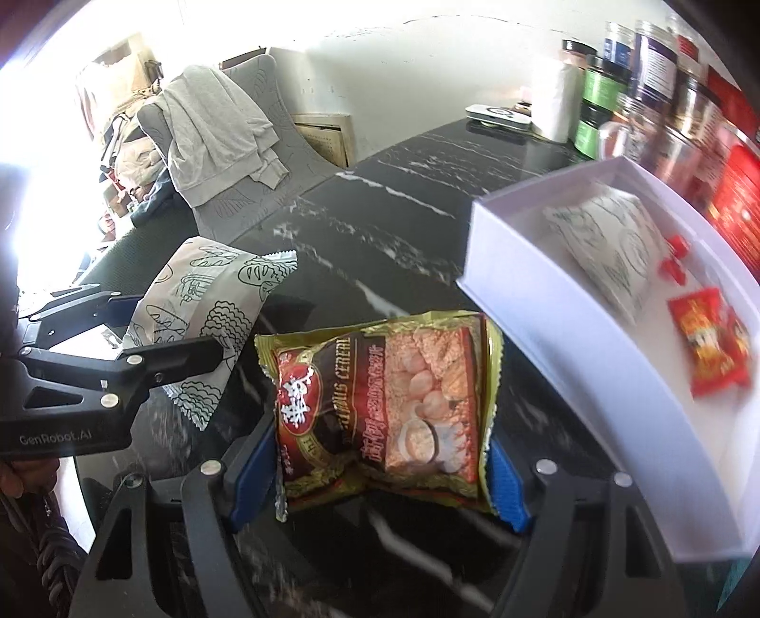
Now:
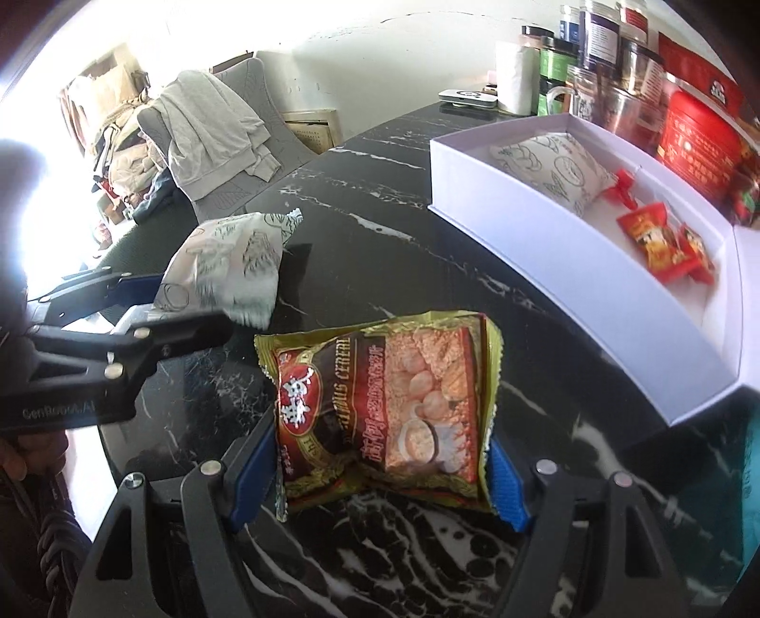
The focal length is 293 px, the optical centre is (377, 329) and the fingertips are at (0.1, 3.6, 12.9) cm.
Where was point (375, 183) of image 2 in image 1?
[390, 234]
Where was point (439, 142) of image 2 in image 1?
[483, 207]
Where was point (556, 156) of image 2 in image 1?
[622, 229]
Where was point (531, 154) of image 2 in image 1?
[594, 223]
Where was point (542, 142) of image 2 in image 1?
[607, 208]
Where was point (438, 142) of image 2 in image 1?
[482, 207]
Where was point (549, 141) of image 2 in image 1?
[615, 207]
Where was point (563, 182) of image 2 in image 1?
[627, 269]
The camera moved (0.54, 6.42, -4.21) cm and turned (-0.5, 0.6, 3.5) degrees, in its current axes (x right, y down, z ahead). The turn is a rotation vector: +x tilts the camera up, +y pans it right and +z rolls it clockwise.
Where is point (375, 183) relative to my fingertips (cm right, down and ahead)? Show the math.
Match in image 1: (390, 234)
Lens distortion: too large to triangulate
Depth ≈ 25.3 cm
Right of the camera ≈ -0.3 cm
Down from the camera ≈ -13.7 cm
Offset = (right, down, depth) - fingertips = (-0.3, -13.7, 25.3) - (0.1, 3.6, 12.9) = (-0.4, -17.3, 12.4) cm
Between the fingers? no
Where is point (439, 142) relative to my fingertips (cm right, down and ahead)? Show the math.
Match in image 1: (483, 207)
Lens distortion: too large to triangulate
Depth ≈ 17.1 cm
Right of the camera ≈ 4.3 cm
Down from the camera ≈ -13.0 cm
Offset = (right, down, depth) - fingertips = (4.3, -13.0, 17.1) - (0.1, 3.6, 12.9) = (4.2, -16.6, 4.2) cm
Between the fingers? no
